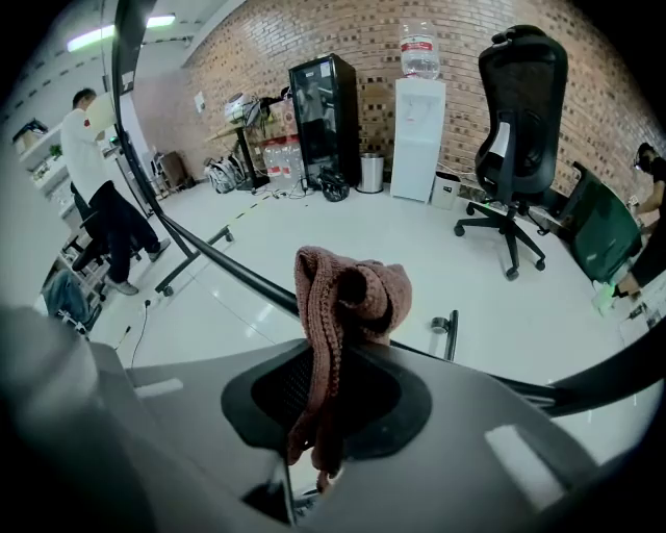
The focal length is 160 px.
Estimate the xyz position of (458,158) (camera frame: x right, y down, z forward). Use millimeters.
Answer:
(1063, -847, 908)

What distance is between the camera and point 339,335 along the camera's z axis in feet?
0.319

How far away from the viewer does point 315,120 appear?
0.899 m

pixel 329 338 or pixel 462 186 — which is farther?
pixel 462 186

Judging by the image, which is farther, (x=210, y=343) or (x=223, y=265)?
(x=210, y=343)

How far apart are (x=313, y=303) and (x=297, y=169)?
1458 millimetres

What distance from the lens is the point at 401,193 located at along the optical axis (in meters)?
1.052

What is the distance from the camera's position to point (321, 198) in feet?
3.933

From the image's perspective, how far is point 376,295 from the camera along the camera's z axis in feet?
0.314

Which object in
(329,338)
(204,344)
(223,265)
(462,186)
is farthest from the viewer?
(462,186)

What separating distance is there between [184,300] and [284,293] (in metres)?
0.862

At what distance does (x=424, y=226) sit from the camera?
82.6cm

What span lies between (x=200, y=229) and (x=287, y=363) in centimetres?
157.7

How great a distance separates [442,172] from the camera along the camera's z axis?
3.079 ft

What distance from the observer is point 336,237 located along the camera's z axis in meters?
0.829

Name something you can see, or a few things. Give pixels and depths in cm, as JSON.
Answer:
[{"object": "reddish-brown knitted cloth", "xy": [349, 290], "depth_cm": 10.2}]

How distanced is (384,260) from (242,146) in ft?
6.316

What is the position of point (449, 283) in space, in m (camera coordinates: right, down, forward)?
(0.505, 0.082, 0.553)
